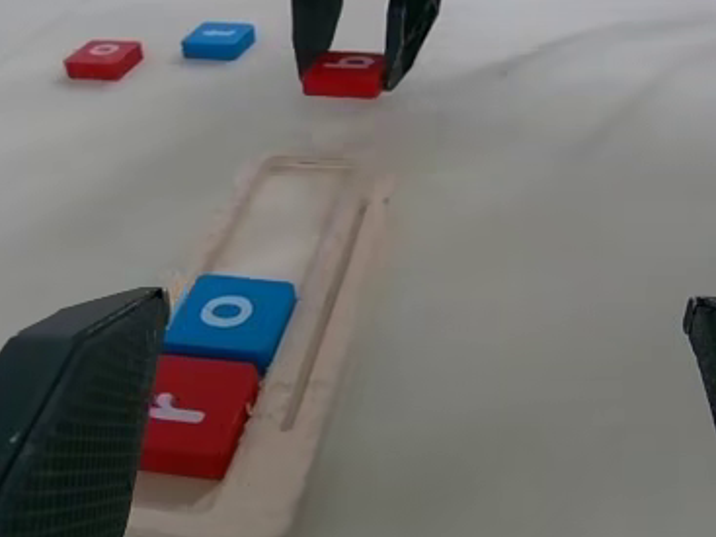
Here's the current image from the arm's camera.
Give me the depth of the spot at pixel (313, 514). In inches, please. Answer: 7.3 in.
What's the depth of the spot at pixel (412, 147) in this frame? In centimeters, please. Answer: 33.6 cm.
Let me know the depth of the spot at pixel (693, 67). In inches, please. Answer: 15.3 in.
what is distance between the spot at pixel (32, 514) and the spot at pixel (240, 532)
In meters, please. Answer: 0.120 m.
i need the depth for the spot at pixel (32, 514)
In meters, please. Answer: 0.065 m.
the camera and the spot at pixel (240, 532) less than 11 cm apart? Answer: No.
